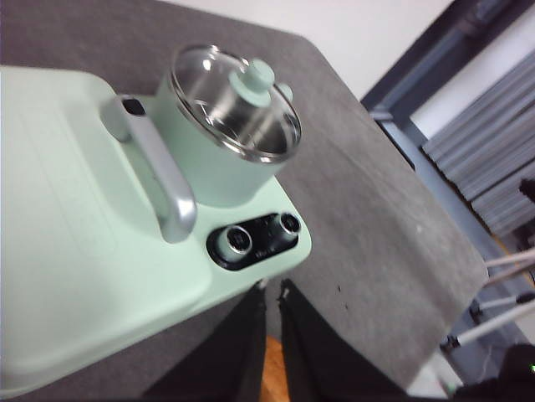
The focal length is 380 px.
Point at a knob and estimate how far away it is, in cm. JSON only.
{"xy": [235, 243], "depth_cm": 37.3}
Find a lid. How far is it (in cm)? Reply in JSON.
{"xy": [227, 94], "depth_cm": 38.3}
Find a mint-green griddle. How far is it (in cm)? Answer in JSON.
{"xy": [94, 280], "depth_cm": 26.2}
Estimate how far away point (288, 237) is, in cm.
43.5
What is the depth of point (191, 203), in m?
0.303
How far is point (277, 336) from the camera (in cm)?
43.0
